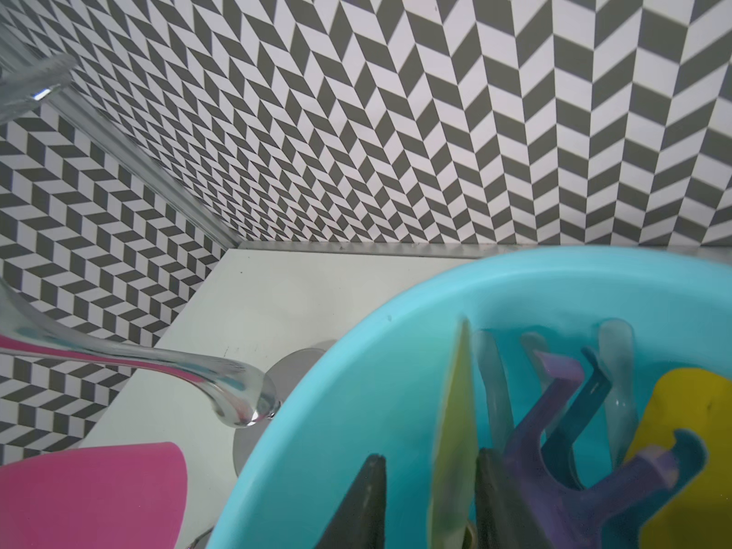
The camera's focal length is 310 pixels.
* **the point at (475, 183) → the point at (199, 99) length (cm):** 34
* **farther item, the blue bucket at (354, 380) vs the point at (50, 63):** point at (50, 63)
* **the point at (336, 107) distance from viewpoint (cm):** 33
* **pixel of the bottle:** not in view
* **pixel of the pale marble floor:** not visible
